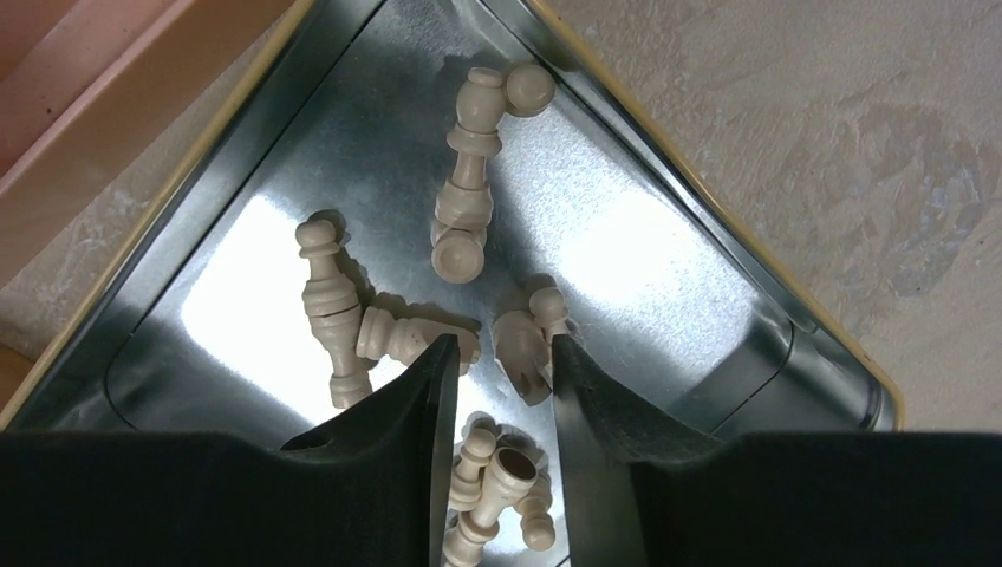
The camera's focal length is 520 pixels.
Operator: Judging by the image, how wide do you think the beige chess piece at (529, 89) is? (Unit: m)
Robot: 0.012
